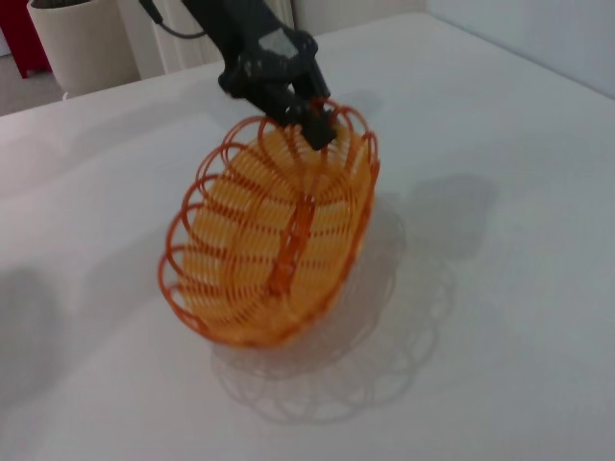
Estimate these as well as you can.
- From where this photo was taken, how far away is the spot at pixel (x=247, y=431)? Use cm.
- That's 29.1 cm.
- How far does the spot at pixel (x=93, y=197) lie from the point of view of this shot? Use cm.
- The spot at pixel (x=93, y=197) sits about 49.9 cm away.
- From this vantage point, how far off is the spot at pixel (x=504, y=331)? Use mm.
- Maybe 323 mm.
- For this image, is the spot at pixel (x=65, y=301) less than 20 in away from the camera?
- yes
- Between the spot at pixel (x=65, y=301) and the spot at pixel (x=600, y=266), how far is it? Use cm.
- I'd say 34.2 cm.
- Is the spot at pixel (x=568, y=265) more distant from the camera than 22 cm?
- yes
